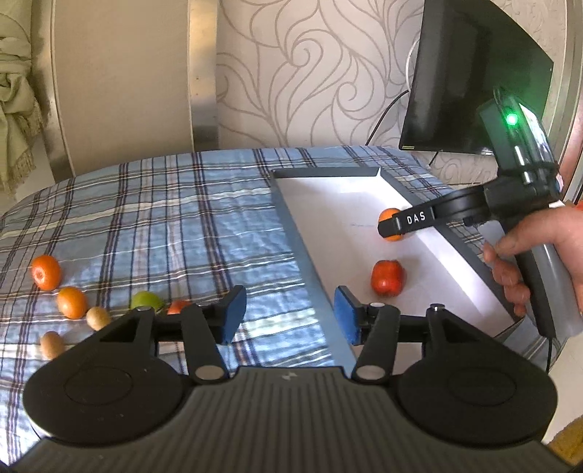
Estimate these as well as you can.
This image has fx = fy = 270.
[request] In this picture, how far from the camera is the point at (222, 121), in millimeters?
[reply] 550 millimeters.
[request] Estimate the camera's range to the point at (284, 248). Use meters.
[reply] 0.292 meters.
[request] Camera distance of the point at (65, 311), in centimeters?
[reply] 17.6 centimeters.
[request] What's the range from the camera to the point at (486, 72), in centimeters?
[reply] 55.5 centimeters.
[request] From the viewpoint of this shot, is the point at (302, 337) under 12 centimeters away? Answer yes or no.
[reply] No.
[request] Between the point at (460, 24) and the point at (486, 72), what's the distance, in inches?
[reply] 7.9 inches.
